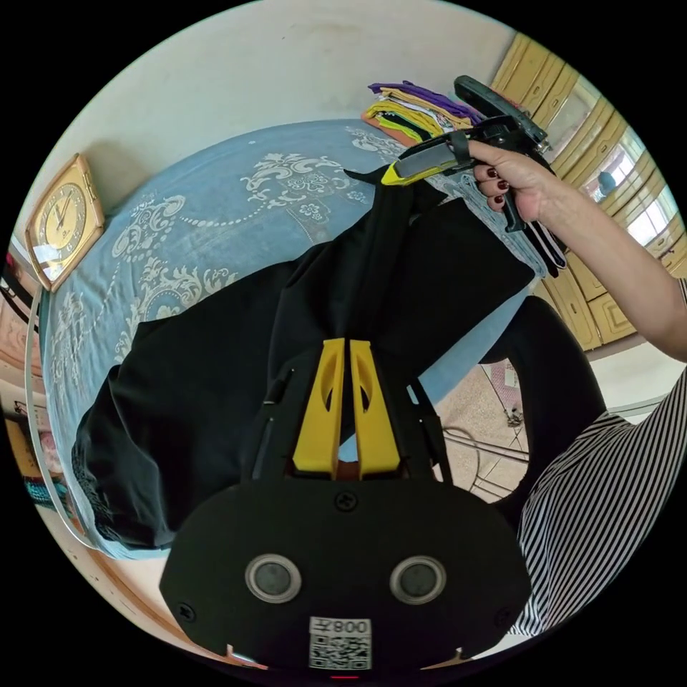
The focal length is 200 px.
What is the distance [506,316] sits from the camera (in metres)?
0.41

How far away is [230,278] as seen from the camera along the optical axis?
0.35 meters

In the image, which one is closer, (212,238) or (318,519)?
(318,519)

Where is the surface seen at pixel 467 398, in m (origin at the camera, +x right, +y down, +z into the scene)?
(0.714, 0.279, 1.038)

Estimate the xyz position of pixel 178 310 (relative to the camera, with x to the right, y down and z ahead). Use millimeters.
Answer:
(-339, -82, 315)

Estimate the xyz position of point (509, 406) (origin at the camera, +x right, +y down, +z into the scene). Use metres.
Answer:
(1.136, 0.390, 1.086)

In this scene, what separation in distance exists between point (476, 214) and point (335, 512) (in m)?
0.87

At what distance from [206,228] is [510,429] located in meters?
1.86

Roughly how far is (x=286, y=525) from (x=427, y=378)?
13.61 inches

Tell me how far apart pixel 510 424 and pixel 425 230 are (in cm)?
139.0

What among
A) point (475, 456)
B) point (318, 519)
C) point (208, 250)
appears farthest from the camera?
point (475, 456)

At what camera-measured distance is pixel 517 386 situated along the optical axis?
3.669 ft

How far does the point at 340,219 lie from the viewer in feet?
1.37

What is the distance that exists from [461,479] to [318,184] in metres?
1.53

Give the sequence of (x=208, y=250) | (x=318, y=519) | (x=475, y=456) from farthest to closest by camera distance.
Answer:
(x=475, y=456)
(x=208, y=250)
(x=318, y=519)

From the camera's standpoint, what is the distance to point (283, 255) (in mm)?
375

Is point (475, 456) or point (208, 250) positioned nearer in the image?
point (208, 250)

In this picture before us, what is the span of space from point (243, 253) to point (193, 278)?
0.12 m

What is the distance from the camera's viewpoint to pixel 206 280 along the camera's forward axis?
0.34 m

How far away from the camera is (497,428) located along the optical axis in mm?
1042

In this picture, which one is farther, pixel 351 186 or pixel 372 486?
pixel 351 186

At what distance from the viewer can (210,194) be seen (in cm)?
39.1

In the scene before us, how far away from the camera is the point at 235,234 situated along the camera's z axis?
1.219 feet
